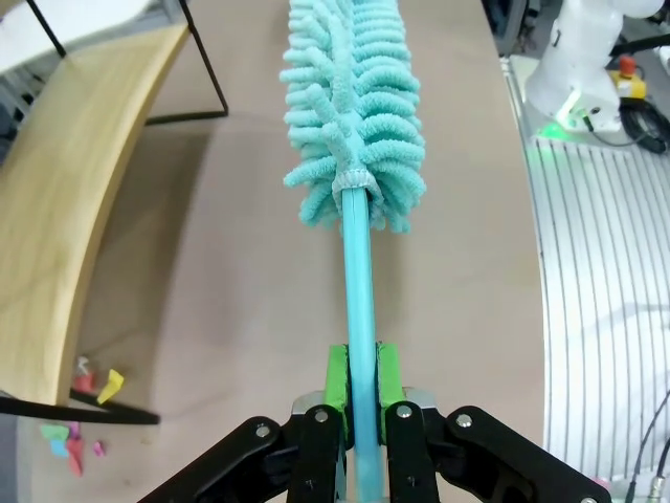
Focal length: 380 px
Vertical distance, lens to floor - 36.8 cm.
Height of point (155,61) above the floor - 16.2 cm.
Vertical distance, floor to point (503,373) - 0.0 cm.
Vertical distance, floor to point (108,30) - 16.5 cm.
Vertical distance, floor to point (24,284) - 16.2 cm.
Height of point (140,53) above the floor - 16.2 cm.
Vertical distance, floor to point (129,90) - 16.2 cm.
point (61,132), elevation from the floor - 16.2 cm.
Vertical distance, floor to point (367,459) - 22.5 cm.
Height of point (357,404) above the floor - 23.0 cm.
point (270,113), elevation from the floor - 0.0 cm.
